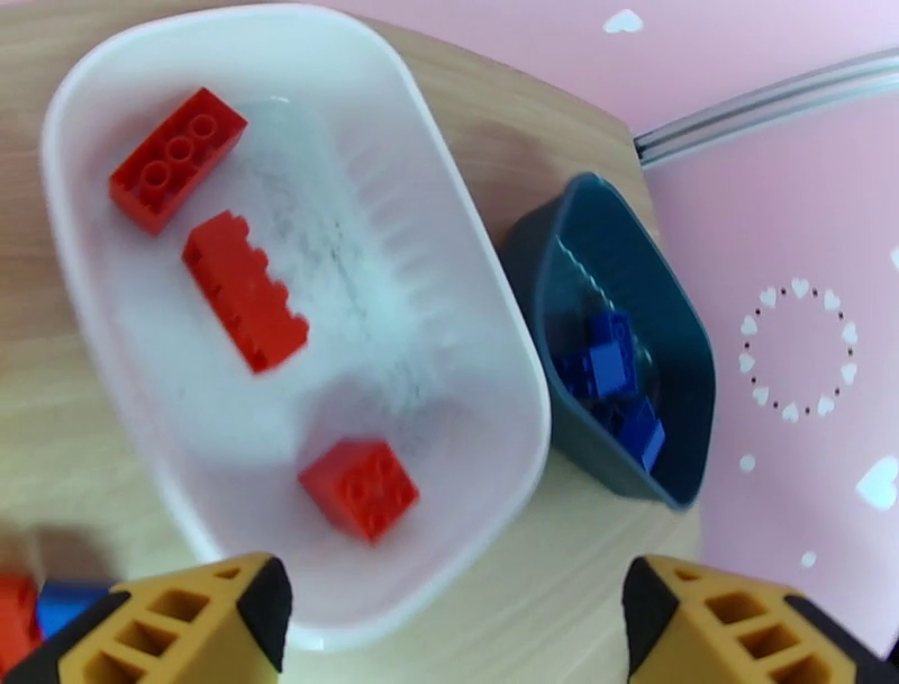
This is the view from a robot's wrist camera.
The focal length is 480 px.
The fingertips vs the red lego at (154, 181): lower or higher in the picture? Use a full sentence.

The fingertips are lower in the picture.

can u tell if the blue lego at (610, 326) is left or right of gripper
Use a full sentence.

In this image, the blue lego at (610, 326) sits on the gripper's right.

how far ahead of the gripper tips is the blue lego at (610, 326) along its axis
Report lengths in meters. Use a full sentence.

Moving straight along its axis, the tool tip reaches the level of the blue lego at (610, 326) after 0.249 meters.

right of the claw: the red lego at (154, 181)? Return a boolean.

False

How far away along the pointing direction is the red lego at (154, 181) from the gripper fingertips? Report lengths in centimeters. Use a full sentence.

Projected onto the approach axis, the distance from the fingertips to the red lego at (154, 181) comes to 11.3 centimeters.

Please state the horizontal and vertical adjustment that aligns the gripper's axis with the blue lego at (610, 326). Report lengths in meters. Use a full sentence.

To center the blue lego at (610, 326) on the tool axis, the gripper moves 0.115 meters to the right and 0.054 meters down.

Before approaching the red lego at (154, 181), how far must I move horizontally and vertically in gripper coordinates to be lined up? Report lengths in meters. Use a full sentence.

Aligning the claw with the red lego at (154, 181) in the gripper's own frame takes 0.125 meters to the left and 0.076 meters up.

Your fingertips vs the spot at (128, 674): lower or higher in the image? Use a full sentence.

The fingertips are higher in the image.

